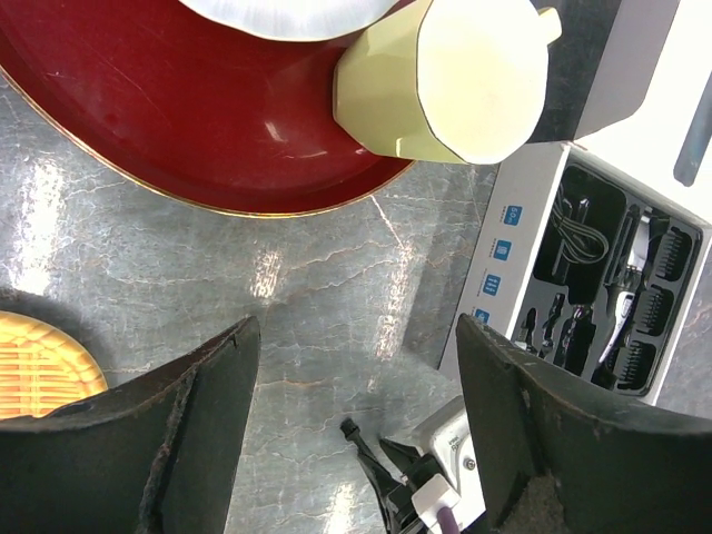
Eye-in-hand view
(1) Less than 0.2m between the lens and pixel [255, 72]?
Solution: No.
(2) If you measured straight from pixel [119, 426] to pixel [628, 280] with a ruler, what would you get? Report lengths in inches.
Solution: About 18.1in apart.
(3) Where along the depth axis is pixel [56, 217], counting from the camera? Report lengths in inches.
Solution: Estimated at 9.0in.
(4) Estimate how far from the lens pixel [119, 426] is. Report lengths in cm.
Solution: 6.2cm, roughly.
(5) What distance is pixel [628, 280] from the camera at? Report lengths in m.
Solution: 0.417m or so.
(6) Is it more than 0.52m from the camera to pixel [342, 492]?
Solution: No.
